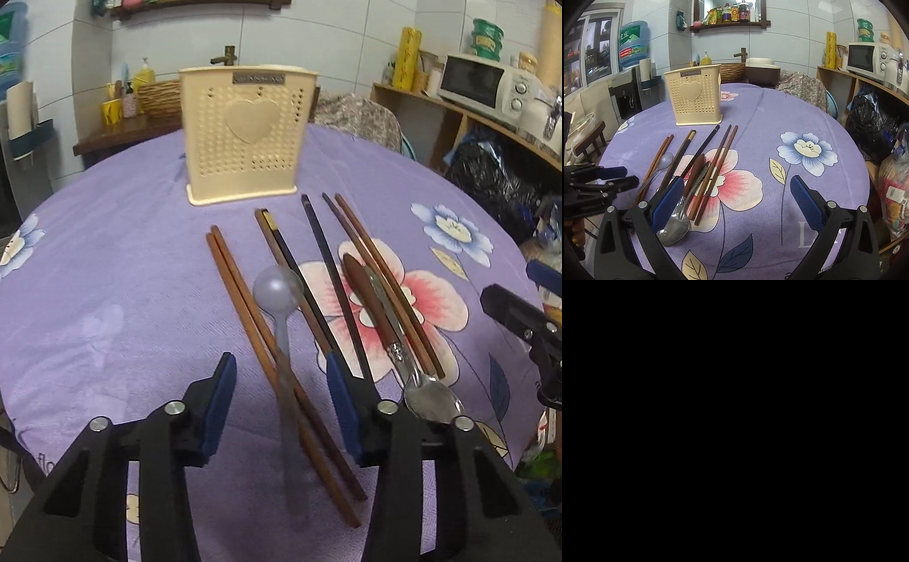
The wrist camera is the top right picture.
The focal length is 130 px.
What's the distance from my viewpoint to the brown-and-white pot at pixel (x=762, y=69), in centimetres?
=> 70.7 cm
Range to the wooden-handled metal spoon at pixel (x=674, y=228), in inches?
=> 4.7 in
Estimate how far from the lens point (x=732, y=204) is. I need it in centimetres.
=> 16.3 cm
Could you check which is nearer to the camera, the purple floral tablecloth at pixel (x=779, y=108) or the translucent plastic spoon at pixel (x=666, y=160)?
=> the translucent plastic spoon
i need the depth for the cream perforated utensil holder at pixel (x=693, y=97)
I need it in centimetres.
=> 30.6 cm
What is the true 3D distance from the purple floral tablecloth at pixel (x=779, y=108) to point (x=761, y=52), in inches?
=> 36.7 in
